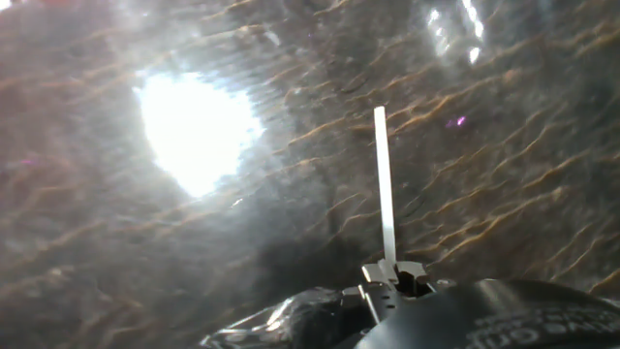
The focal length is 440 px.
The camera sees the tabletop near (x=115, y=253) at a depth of 424 mm.
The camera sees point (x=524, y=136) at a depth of 502 mm.
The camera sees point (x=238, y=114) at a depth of 444 mm.
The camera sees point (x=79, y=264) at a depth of 418 mm.
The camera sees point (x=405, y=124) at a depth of 477 mm.
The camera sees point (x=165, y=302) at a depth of 432 mm.
